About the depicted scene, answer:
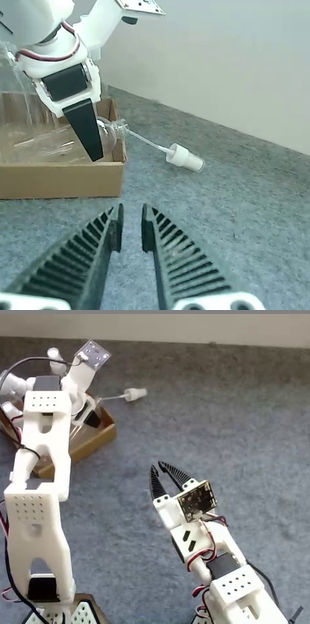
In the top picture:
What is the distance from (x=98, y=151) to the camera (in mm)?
265

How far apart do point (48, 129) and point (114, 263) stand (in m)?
0.204

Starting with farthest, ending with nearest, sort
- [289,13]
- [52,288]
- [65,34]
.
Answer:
1. [289,13]
2. [65,34]
3. [52,288]

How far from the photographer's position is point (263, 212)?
30.0 cm

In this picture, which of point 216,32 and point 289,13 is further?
point 216,32

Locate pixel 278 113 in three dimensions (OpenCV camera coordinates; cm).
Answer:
(17.0, -5.7, 41.0)

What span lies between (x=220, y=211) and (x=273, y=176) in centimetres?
10.7

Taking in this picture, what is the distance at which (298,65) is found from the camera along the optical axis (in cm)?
37.3

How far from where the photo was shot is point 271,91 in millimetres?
402

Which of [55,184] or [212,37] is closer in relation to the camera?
[55,184]

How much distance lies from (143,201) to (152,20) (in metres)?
0.287

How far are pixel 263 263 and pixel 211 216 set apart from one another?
60mm

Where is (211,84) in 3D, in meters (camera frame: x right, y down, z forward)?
(0.084, -0.104, 0.435)

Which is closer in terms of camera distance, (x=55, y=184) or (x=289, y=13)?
(x=55, y=184)

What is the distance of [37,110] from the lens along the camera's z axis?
0.351 metres

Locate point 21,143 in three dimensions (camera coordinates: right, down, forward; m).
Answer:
(-0.154, -0.014, 0.332)

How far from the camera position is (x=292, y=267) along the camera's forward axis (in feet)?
0.817

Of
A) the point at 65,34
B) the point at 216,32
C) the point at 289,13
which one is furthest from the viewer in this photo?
the point at 216,32

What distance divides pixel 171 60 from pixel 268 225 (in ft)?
0.919

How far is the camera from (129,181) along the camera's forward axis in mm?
309

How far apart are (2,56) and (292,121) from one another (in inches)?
14.37

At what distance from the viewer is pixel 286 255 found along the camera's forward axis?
0.258 metres

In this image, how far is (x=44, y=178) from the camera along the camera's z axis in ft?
0.824
